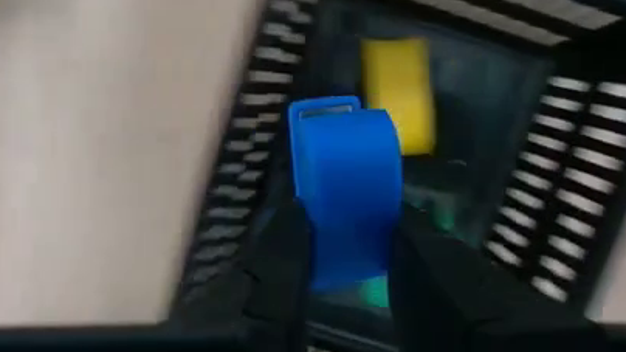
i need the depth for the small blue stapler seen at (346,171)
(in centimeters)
9.1 cm
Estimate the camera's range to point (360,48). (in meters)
0.176 m
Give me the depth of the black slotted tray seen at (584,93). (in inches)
6.3 in
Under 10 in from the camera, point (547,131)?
Yes
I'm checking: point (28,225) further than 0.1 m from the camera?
Yes
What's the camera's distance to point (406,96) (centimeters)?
16.1 cm
